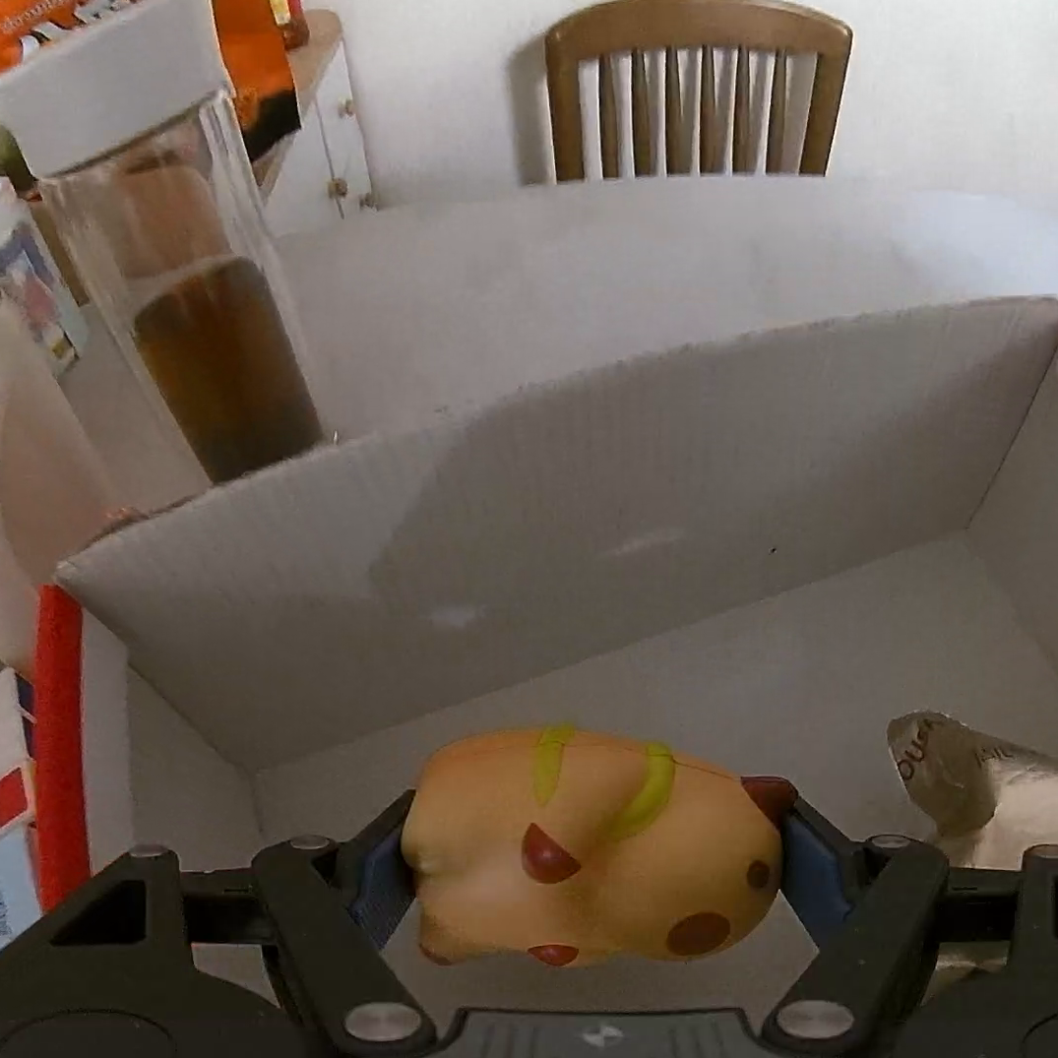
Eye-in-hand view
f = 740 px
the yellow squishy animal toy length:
6.2 cm
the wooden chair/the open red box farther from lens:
the wooden chair
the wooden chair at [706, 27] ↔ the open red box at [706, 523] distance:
90.0 cm
